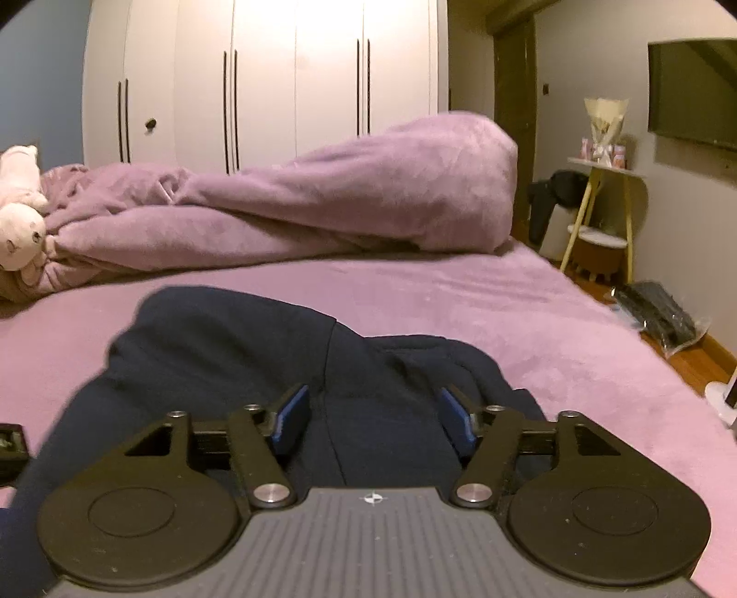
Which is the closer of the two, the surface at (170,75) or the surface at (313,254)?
The surface at (313,254)
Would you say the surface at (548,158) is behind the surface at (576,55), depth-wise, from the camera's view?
Yes
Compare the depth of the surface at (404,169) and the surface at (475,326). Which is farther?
The surface at (404,169)
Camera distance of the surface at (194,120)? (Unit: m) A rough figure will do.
1.7 metres
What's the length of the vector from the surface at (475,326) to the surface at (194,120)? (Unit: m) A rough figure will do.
2.1 metres
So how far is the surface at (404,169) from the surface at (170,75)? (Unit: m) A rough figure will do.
2.1 metres
